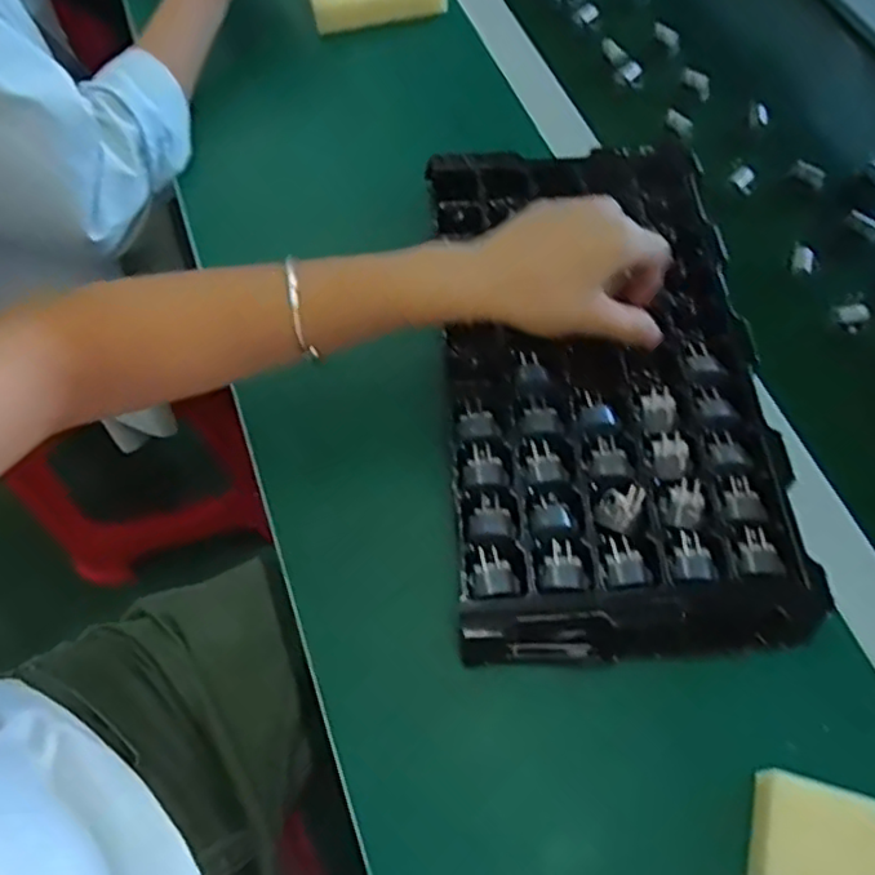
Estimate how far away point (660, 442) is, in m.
0.470
